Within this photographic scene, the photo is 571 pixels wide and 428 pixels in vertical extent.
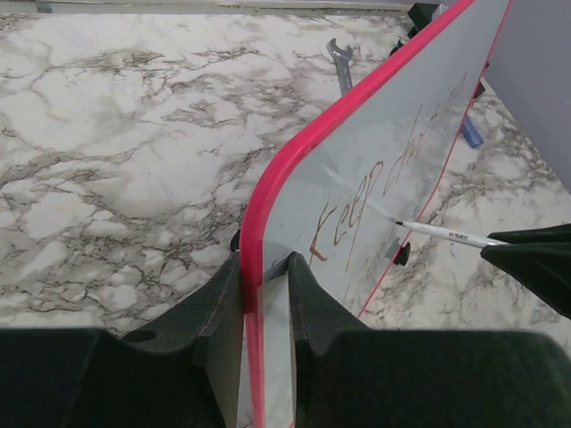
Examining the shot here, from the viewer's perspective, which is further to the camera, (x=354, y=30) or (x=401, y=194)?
(x=354, y=30)

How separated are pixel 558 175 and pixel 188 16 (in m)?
0.76

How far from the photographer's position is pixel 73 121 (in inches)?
15.68

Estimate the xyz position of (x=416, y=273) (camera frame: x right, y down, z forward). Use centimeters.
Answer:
(16.8, 7.7, 50.1)

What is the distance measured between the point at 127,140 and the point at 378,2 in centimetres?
61.4

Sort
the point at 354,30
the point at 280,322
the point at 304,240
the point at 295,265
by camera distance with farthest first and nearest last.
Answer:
the point at 354,30 > the point at 304,240 > the point at 295,265 > the point at 280,322

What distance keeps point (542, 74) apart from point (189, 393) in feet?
3.04

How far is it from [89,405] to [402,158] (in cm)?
24.4

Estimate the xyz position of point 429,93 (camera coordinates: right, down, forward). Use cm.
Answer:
(8.7, -7.3, 23.5)

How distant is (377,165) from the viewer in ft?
0.66

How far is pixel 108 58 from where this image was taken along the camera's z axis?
452 millimetres

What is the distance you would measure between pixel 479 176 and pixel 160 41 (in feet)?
1.76

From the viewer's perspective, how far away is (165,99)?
0.46 meters

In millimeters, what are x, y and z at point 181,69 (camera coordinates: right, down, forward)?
(-131, -182, 489)

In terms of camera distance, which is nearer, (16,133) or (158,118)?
(16,133)

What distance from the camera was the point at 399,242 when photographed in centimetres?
44.0

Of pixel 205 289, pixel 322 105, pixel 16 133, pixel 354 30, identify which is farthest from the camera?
pixel 354 30

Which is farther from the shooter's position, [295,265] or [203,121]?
[203,121]

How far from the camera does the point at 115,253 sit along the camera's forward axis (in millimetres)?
358

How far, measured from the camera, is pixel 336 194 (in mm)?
163

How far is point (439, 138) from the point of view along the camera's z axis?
358mm

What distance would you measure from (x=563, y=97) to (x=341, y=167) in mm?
807

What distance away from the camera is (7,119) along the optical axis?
0.37 metres
